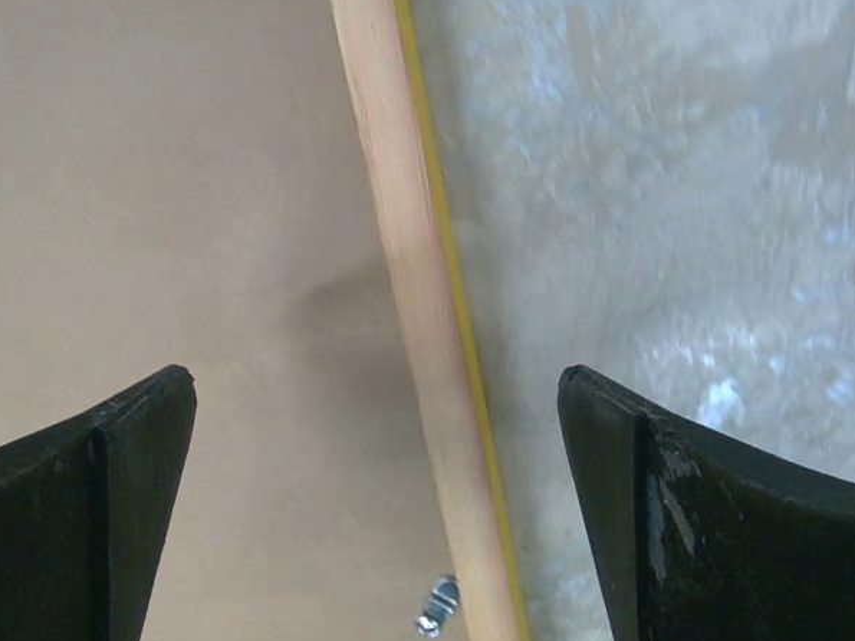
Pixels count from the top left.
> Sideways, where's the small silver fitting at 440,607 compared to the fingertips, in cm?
right by 2.0
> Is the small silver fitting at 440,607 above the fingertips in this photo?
no
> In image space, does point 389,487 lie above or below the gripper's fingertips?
below
